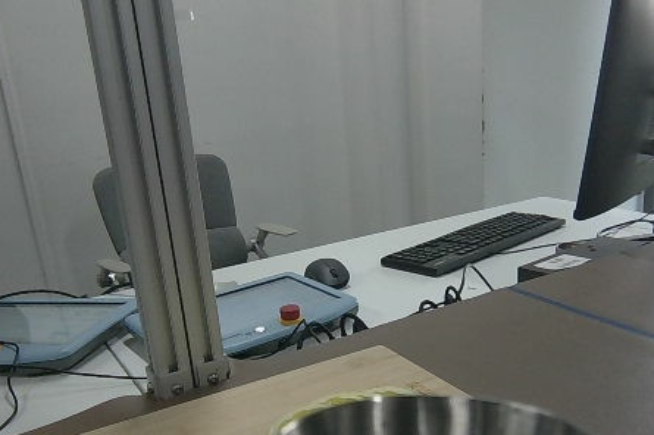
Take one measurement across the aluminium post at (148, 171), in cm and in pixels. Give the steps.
Real size ≈ 6.2 cm
Edges: (118, 176), (196, 164)
Size in the image = sqrt((196 - 118)^2 + (176 - 164)^2) = 79 px
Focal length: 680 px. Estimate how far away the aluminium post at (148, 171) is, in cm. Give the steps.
Depth = focal length * real size / size in the image = 680 * 6.2 / 79 = 53.4 cm
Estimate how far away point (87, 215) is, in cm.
235.4
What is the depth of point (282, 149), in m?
2.720
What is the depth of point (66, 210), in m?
2.310
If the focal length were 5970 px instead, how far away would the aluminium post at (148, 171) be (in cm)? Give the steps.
Depth = focal length * real size / size in the image = 5970 * 6.2 / 79 = 468.5 cm
